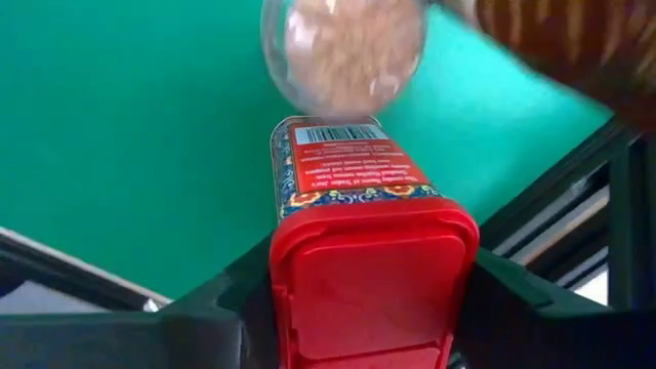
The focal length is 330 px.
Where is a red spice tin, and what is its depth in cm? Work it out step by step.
Pixel: (374, 245)
Edges: (273, 242), (478, 242)
Size in pixels = 478 - 273 = 205 px
Actual size ≈ 4.4 cm
Distance = focal length * actual size / size in pixels = 330 * 4.4 / 205 = 7.1 cm
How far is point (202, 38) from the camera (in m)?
0.120
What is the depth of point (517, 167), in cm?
17.7
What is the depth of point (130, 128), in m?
0.130
